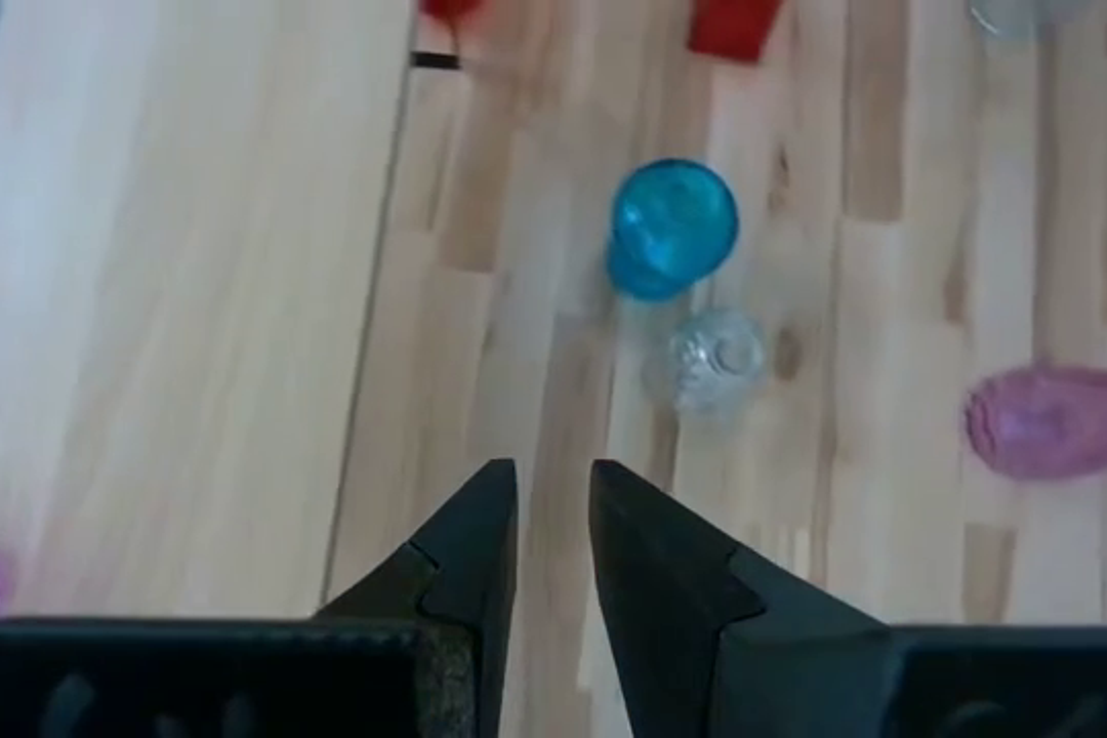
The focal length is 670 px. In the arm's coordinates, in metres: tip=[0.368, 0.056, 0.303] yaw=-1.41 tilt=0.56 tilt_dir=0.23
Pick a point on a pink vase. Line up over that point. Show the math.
Pink vase: at (1058, 421)
Going straight down, the gripper lands at: (541, 508)
Offset right in the image: about 0.306 m
Offset up in the image: about 0.049 m
Image right, in the arm's axes = (cos(yaw), sin(yaw)) = (cos(-1.41), sin(-1.41)) = (0.160, -0.987)
Image up, in the arm's axes = (-sin(yaw), cos(yaw)) = (0.987, 0.160)
Move = offset right * image right + offset up * image up = 0.306 * (0.160, -0.987) + 0.049 * (0.987, 0.160) = (0.097, -0.294) m
New position = tip + move = (0.368, 0.056) + (0.097, -0.294) = (0.465, -0.238) m
Length of the move = sqrt(0.097^2 + (-0.294)^2) = 0.310 m
Already lined up (within 0.02 m)? 0.310 >= 0.02, so no
